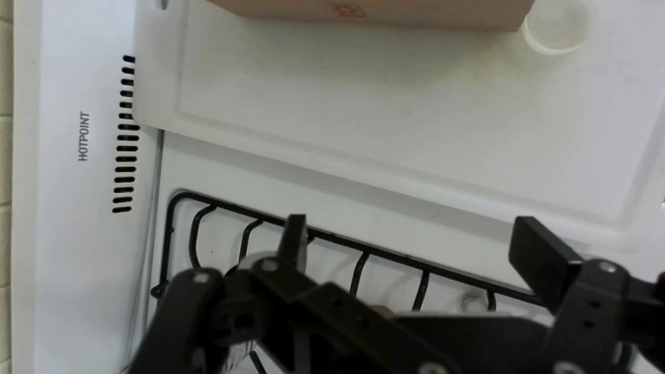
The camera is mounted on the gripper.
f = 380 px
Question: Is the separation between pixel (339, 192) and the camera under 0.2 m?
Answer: no

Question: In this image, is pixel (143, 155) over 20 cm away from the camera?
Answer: yes

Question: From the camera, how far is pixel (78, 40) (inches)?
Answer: ~12.9 in

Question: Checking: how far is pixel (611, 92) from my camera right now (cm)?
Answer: ~24.9 cm

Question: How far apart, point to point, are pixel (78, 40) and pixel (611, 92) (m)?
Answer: ~0.415 m

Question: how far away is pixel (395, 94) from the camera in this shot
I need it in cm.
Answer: ~29.3 cm

